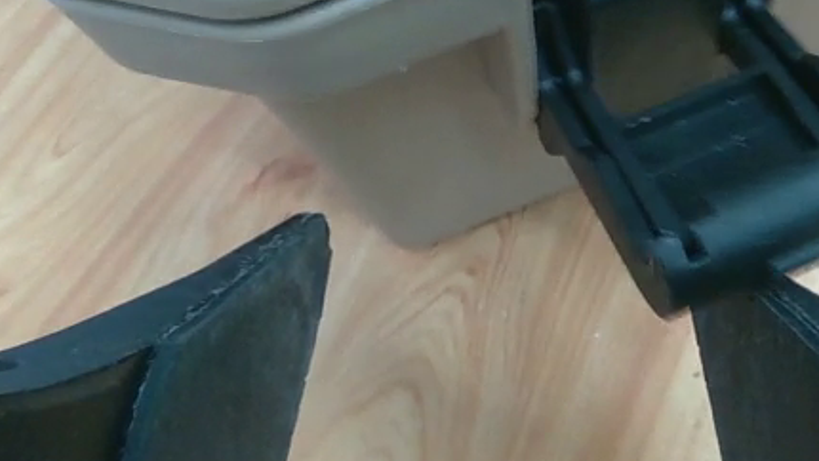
1. Of two statements, 'the black latch at (747, 145) is left of the centre' and 'the black latch at (747, 145) is right of the centre', which is false, the first or the second?
The first
2. For someone standing behind the camera and looking the same way, is the black latch at (747, 145) to their left or right?
Right
